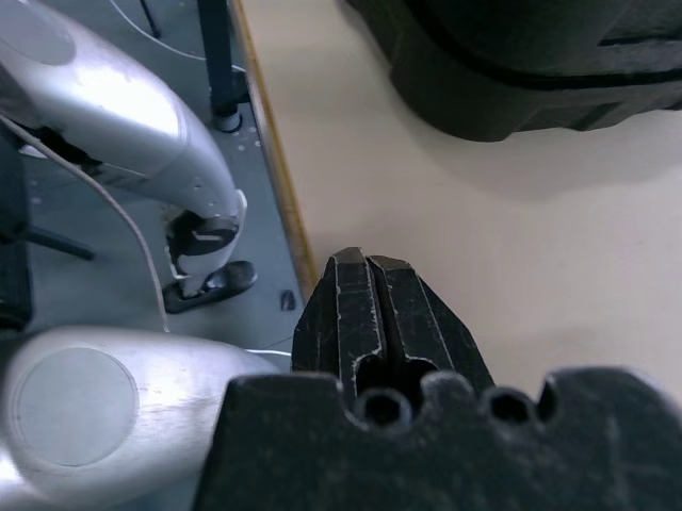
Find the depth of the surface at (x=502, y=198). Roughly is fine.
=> About 13cm
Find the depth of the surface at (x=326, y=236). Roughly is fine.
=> About 12cm
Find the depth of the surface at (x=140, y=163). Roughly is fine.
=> About 36cm
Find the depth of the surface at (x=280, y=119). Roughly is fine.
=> About 13cm
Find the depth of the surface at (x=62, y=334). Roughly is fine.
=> About 24cm
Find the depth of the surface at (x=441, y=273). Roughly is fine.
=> About 12cm
